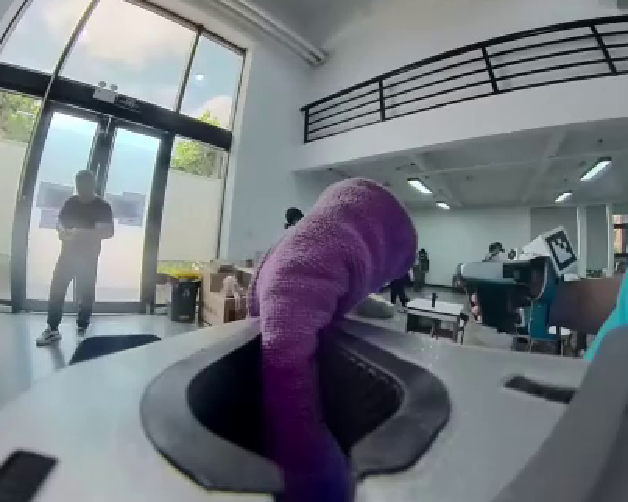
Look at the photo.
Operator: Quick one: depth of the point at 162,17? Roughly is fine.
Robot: 6ft.
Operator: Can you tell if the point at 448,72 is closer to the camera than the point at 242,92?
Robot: Yes.
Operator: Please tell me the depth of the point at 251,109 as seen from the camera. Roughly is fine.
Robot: 10ft.
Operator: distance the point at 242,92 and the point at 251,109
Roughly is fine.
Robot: 1ft.
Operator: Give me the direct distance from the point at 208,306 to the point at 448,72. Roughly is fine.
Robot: 14ft.
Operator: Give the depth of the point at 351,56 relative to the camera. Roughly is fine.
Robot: 10ft.
